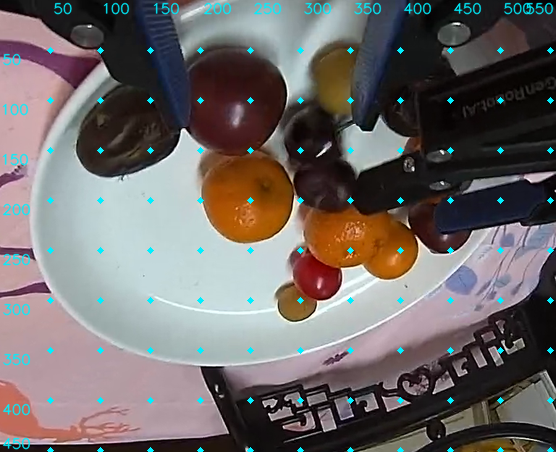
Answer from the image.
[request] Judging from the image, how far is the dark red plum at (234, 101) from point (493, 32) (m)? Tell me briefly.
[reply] Somewhere around 0.145 m.
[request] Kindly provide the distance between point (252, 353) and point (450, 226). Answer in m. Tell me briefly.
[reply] Best guess: 0.165 m.
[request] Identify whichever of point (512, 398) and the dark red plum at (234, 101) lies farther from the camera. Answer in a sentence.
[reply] Point (512, 398) is the more distant one.
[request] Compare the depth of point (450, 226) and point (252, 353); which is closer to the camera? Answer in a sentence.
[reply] Point (450, 226) is nearer.
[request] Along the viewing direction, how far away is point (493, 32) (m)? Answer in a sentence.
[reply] The depth is 0.194 m.
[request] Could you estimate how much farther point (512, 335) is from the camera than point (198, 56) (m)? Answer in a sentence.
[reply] Depth difference is 0.279 m.
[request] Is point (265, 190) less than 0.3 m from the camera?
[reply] yes
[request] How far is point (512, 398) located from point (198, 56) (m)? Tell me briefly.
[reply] Around 1.519 m.
